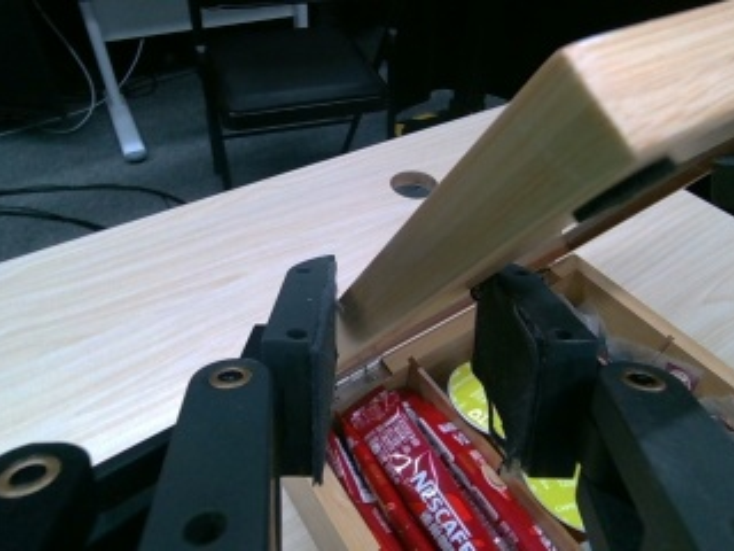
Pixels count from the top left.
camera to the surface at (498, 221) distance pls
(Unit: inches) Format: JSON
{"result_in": 2.5}
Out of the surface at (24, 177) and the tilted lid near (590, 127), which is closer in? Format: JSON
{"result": "tilted lid near (590, 127)"}
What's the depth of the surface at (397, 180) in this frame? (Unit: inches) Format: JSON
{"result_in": 21.0}
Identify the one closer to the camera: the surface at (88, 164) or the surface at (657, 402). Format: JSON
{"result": "surface at (657, 402)"}
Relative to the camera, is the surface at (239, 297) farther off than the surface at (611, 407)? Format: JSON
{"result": true}
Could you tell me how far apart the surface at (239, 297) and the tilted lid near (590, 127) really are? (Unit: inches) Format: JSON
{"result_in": 14.5}
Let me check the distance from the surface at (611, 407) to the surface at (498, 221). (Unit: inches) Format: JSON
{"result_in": 1.2}
